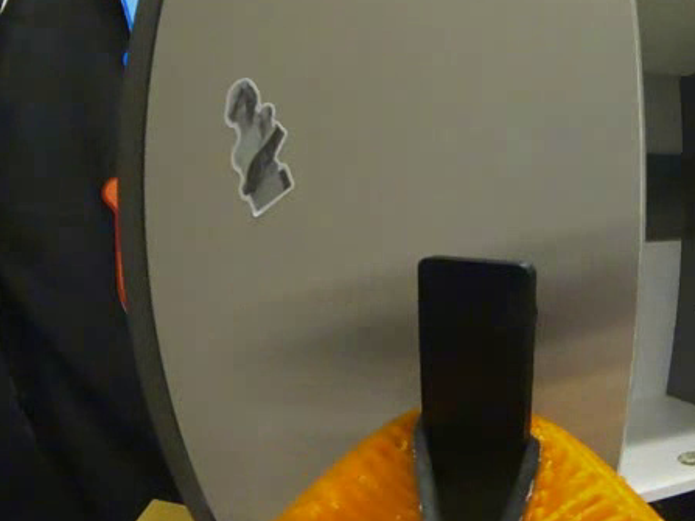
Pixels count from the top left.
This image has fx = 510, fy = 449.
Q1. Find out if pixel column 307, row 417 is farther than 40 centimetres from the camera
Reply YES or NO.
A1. NO

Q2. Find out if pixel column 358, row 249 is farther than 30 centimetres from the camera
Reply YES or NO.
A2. NO

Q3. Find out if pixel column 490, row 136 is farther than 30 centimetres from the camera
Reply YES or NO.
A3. NO

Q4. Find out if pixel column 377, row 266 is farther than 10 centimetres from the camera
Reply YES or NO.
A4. YES

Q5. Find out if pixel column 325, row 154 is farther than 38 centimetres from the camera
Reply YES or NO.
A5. NO

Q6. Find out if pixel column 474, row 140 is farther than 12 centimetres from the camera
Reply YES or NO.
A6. YES

